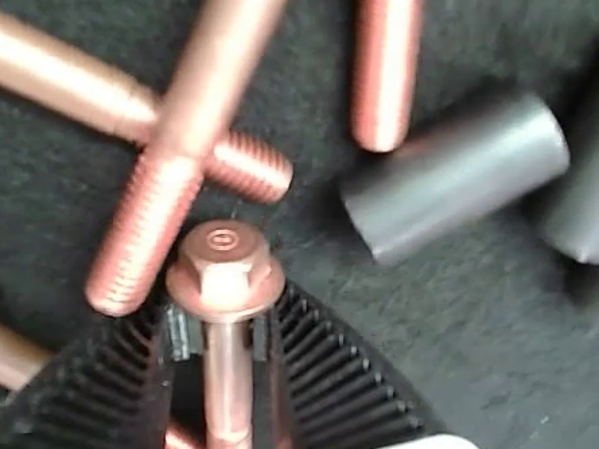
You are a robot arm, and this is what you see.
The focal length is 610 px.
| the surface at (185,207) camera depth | 10 cm |
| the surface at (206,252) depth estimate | 10 cm |
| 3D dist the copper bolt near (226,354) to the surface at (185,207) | 3 cm |
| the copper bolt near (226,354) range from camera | 11 cm |
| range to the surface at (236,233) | 10 cm |
